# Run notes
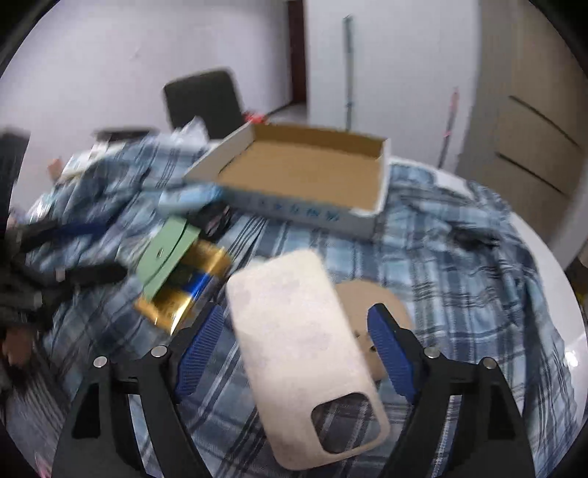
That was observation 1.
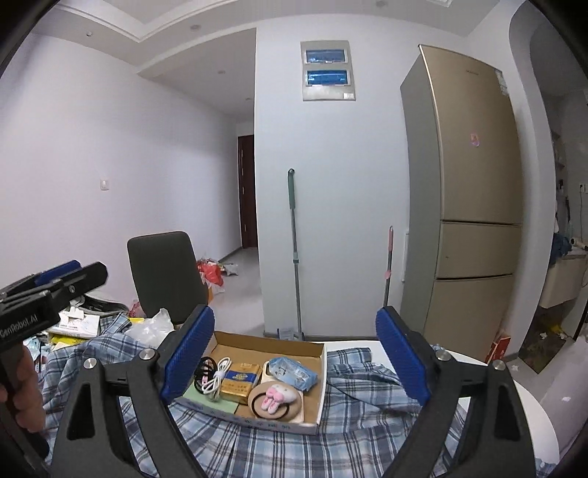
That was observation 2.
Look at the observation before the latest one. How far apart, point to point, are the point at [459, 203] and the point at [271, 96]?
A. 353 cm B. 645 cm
A
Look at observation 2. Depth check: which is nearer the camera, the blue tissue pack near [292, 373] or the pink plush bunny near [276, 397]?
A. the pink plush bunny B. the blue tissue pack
A
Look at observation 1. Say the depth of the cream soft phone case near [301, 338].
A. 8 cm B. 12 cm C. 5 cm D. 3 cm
B
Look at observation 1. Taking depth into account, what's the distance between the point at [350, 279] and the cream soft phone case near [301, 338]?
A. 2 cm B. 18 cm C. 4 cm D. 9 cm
D
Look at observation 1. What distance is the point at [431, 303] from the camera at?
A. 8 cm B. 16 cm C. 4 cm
B
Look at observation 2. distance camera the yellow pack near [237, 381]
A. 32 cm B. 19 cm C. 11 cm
A
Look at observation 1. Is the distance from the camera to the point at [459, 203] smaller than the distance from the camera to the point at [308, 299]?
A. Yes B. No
B
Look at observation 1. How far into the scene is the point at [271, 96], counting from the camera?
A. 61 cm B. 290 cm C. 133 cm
B
